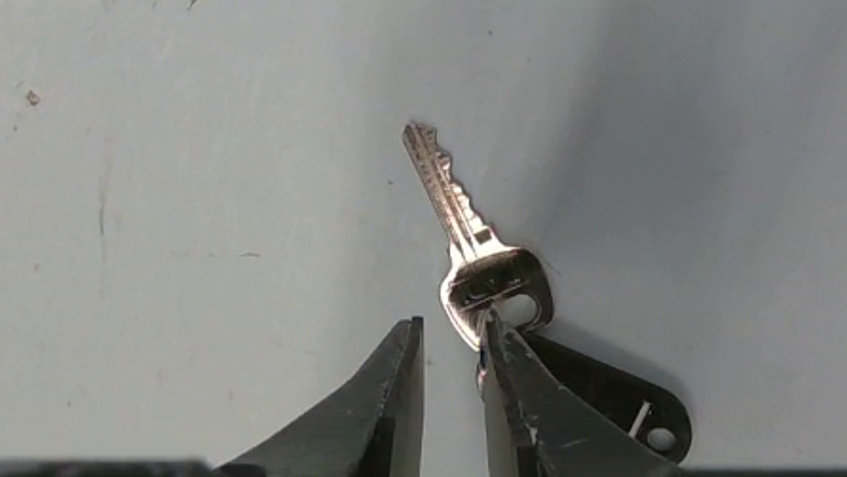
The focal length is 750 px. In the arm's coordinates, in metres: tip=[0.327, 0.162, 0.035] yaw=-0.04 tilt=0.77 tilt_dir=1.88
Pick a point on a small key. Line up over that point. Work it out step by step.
Small key: pixel (490, 272)
Spot straight below the gripper: (482, 313)
Offset right in the picture ≈ 0.003 m
Offset up in the picture ≈ 0.010 m
Picture right, in the arm's axes = (cos(yaw), sin(yaw)) = (cos(-0.04), sin(-0.04)) = (0.999, -0.040)
Picture up, in the arm's axes = (-sin(yaw), cos(yaw)) = (0.040, 0.999)
Move = offset right · picture right + offset up · picture up = 0.003 · (0.999, -0.040) + 0.010 · (0.040, 0.999) = (0.003, 0.010) m
Goal = tip + move = (0.327, 0.162) + (0.003, 0.010) = (0.330, 0.172) m
Distance to move = √(0.003² + 0.010²) = 0.010 m
Lined up to begin with (within 0.02 m)? 0.010 < 0.02, so yes
